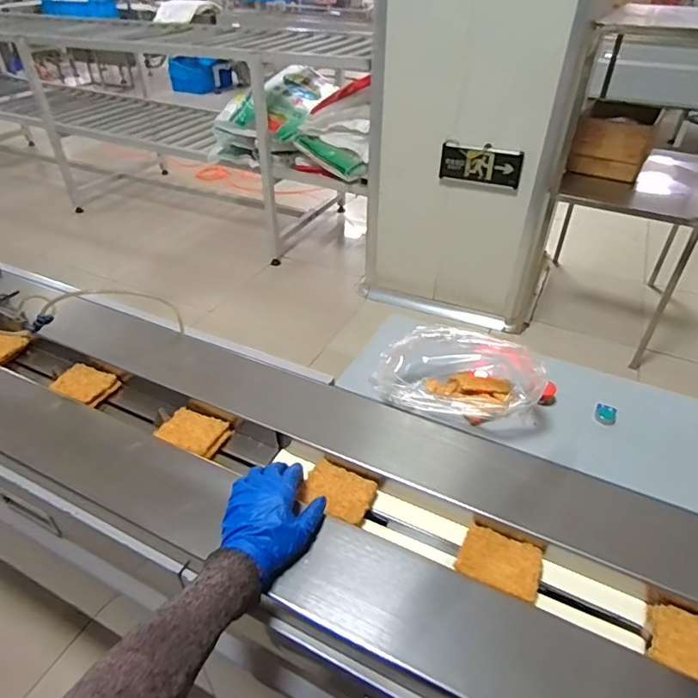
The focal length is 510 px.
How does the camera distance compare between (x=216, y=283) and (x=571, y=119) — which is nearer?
(x=571, y=119)

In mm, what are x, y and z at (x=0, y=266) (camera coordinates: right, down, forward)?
(-739, -174, 1073)

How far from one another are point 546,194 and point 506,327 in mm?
619

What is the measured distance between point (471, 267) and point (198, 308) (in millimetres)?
1223

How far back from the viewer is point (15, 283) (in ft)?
3.441

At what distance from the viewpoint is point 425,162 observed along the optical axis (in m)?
2.048

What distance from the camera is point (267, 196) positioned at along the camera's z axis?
2522mm

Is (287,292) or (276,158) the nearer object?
(276,158)

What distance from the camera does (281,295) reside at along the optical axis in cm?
283.0

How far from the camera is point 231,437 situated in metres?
0.771

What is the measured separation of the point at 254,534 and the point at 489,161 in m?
1.746

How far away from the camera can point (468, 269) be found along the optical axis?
2226mm

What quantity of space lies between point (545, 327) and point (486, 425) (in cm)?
161.0

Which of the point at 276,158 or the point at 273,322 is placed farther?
the point at 273,322

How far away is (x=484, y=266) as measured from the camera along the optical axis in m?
2.178

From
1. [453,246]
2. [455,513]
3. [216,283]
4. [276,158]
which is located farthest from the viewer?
[216,283]

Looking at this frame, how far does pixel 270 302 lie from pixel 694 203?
210.5 cm

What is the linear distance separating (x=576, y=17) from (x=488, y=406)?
149.1 centimetres

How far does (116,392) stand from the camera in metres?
0.853

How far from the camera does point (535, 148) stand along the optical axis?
1840mm

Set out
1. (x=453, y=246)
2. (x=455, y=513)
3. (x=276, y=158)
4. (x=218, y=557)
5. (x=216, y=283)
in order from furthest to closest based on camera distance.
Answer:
(x=216, y=283) > (x=276, y=158) > (x=453, y=246) > (x=455, y=513) > (x=218, y=557)

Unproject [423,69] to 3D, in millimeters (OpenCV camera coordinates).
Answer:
(272, -1025, 1852)

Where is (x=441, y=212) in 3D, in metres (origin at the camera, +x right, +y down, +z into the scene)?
(0.393, -0.580, 2.151)
